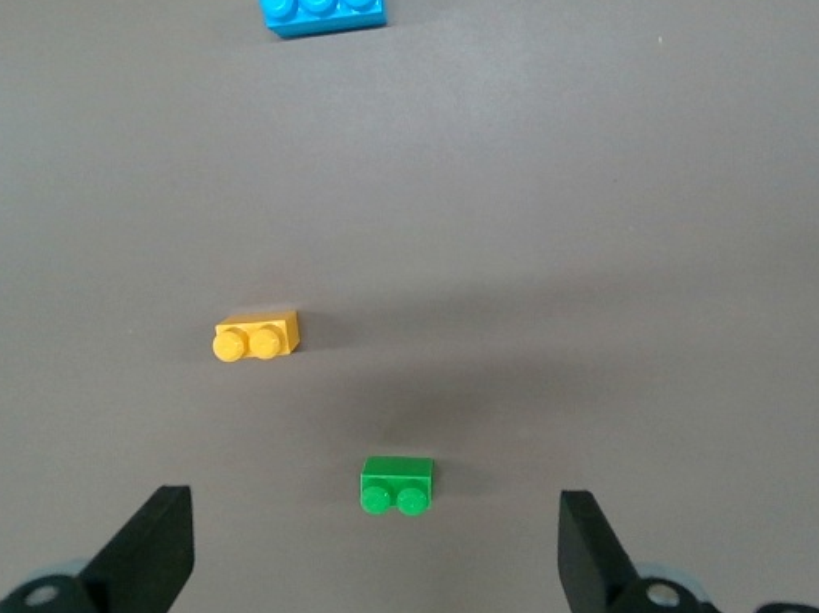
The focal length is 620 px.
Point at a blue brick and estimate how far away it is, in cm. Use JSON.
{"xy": [314, 5], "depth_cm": 47.7}
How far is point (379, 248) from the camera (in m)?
0.56
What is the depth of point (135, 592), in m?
0.12
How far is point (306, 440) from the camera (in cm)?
58.9
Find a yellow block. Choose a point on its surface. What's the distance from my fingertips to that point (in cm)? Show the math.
Where the fingertips would meet: at (379, 502), depth: about 16.4 cm
Yellow block: at (265, 336), depth: about 52.1 cm
Forward = object depth - fingertip depth = 52.1 - 16.4 = 35.7 cm
Right of the fingertips: about -11.8 cm
Down from the fingertips: about -0.4 cm
Straight-line distance = sqrt(forward^2 + right^2 + down^2) = sqrt(35.7^2 + (-11.8)^2 + (-0.4)^2) = 37.6 cm
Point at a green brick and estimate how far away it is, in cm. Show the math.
Pixel: (393, 480)
Opposite edges: (361, 486), (431, 486)
Apparent size = 431 - 361 = 70 px
Physical size: about 6.2 cm
Distance = focal length * physical size / apparent size = 620 * 6.2 / 70 = 54.9 cm
